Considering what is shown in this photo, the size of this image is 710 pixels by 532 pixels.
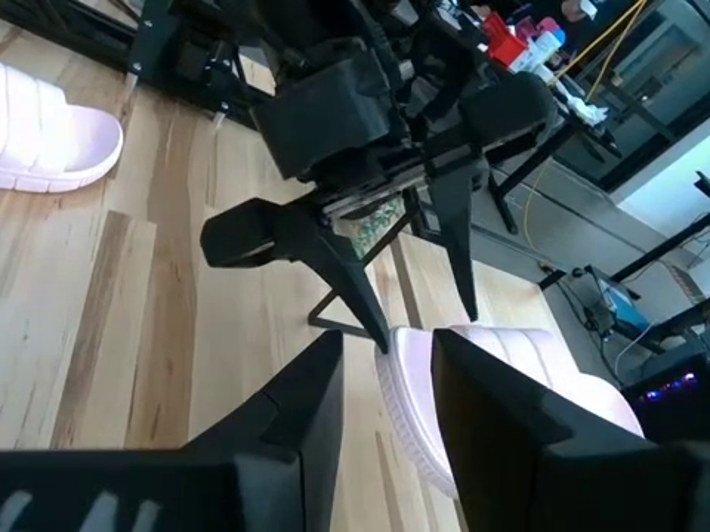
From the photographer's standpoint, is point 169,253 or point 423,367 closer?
point 423,367

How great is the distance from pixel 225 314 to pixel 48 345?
14.5cm

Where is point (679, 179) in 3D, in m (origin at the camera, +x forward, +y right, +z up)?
(4.566, 3.093, 0.826)

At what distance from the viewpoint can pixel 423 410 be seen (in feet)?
0.800

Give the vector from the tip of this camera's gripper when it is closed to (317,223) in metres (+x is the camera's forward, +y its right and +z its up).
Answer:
(0.161, -0.031, 0.042)

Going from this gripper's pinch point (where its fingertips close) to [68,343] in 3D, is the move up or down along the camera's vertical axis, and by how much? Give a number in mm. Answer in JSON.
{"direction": "down", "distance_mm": 37}

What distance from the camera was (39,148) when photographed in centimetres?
37.1

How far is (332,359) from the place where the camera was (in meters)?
0.087

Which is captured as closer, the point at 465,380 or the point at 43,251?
the point at 465,380

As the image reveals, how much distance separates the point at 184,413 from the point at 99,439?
61 millimetres

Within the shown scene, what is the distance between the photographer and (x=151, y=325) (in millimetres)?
388

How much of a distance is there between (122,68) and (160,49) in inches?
2.05

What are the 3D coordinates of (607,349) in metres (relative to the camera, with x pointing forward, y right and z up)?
(3.100, 1.628, -0.539)

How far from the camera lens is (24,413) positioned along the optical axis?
0.299 metres

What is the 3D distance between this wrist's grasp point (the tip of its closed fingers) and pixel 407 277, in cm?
54.7

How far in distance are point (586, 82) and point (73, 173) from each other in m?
3.552

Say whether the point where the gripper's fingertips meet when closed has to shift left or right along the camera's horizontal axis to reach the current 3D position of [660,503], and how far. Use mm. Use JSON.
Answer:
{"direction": "right", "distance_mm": 17}

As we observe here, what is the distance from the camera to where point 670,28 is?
13.300 ft

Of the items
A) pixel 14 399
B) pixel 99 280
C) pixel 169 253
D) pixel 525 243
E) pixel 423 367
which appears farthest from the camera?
pixel 525 243

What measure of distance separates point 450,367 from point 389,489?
1.265 ft

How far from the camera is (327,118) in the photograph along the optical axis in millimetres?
220

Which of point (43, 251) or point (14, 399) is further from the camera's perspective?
point (43, 251)

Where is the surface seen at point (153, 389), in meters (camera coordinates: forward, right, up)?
(0.357, -0.151, -0.093)

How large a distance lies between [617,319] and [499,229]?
3.082 ft

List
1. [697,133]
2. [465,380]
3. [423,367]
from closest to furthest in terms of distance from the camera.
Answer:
1. [465,380]
2. [423,367]
3. [697,133]

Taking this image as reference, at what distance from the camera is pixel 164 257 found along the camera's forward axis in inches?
17.21

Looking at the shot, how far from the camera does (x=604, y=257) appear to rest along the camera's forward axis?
411.8 cm
